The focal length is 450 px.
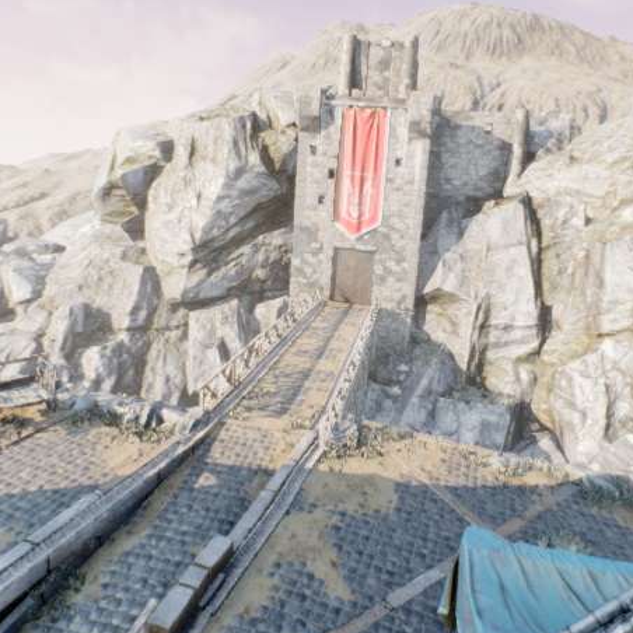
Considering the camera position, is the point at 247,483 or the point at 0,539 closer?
the point at 0,539

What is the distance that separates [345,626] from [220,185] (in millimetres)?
28639

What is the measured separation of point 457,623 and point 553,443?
2023 centimetres

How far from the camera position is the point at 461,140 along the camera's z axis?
30.5 m

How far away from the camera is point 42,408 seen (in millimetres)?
16006

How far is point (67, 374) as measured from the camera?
32.2m

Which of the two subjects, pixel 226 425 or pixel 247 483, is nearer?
pixel 247 483

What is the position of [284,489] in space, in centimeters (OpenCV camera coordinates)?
(-77, 441, 1235)

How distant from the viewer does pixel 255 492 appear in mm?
12975

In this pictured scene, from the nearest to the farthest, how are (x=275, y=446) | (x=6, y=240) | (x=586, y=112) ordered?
(x=275, y=446) → (x=6, y=240) → (x=586, y=112)

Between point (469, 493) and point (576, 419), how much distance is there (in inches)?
510

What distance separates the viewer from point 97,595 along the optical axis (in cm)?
1053

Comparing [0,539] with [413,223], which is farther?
[413,223]

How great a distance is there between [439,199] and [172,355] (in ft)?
74.3

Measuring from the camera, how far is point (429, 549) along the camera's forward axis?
10655 mm

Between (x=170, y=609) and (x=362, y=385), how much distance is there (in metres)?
18.9

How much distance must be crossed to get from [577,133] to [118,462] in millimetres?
33470

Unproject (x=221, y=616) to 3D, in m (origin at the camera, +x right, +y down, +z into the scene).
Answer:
(-1.67, 5.37, 8.99)

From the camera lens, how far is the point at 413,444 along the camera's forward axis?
1484cm

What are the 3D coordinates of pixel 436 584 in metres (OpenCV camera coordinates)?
(2.50, 5.44, 9.77)

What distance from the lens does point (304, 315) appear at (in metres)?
28.3

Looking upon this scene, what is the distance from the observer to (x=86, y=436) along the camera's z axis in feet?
47.6

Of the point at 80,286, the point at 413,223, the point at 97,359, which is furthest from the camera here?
the point at 80,286
